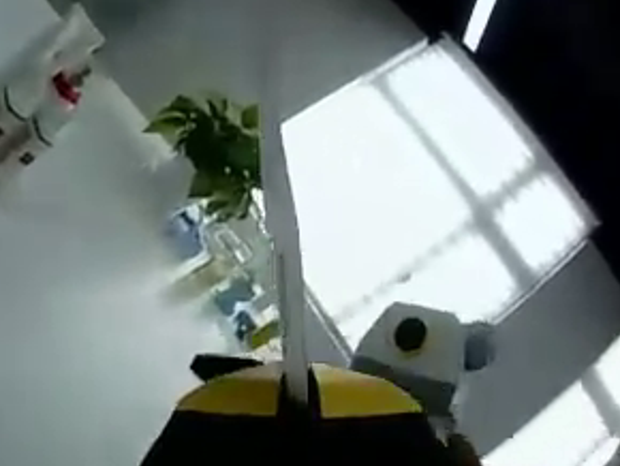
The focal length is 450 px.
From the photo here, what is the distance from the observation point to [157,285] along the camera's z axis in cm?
74.2

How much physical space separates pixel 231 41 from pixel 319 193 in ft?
3.91

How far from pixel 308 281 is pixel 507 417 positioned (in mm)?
1485

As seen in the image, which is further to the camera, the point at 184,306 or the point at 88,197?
the point at 184,306

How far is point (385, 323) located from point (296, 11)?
117.58 inches

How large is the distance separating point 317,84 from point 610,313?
2465mm

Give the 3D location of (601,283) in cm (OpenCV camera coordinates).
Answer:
(189.5, 40.4, 250.7)

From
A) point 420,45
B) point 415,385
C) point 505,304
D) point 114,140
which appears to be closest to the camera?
point 415,385

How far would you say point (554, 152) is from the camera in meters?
2.67

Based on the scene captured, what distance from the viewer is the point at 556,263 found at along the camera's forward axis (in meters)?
2.55

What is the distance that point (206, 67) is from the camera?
2759 mm

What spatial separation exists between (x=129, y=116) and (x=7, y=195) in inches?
41.92

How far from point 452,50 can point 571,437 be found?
272.3cm

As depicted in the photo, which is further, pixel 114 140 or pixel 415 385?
pixel 114 140

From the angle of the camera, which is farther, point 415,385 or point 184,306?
point 184,306

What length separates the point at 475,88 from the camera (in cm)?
276.7

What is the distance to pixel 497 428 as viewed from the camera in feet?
7.81

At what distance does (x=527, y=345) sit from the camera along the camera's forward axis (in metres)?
2.46

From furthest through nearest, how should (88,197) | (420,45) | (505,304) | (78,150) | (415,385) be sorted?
(420,45) > (505,304) > (78,150) > (88,197) > (415,385)

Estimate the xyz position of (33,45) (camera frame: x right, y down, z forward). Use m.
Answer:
(-0.259, -0.164, 0.336)

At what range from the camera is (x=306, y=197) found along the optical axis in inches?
105.08

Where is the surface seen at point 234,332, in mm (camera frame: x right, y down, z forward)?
(-180, 244, 1071)

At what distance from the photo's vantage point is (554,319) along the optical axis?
248.3 centimetres
